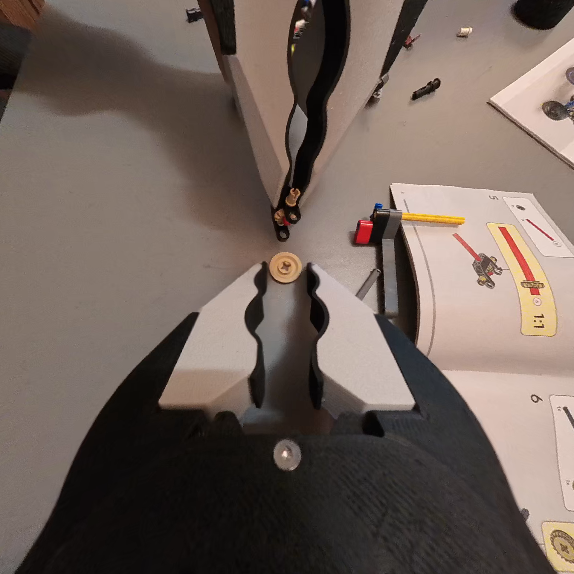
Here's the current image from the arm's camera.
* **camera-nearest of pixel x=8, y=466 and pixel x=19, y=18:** Pixel x=8, y=466.
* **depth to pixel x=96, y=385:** 13.3 cm.
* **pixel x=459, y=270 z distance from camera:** 13.7 cm.
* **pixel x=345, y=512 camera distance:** 4.2 cm.
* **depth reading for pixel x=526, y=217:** 16.1 cm.
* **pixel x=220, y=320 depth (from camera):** 9.0 cm.
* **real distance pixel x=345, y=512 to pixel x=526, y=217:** 21.0 cm.
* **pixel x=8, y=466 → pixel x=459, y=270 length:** 25.9 cm.
